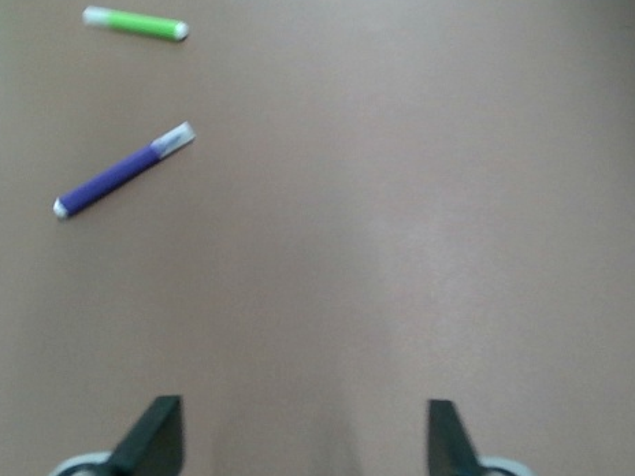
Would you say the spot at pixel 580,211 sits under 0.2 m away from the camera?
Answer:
no
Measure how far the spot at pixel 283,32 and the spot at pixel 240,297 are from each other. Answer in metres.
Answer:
0.288 m
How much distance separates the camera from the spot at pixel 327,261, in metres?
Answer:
0.392 m
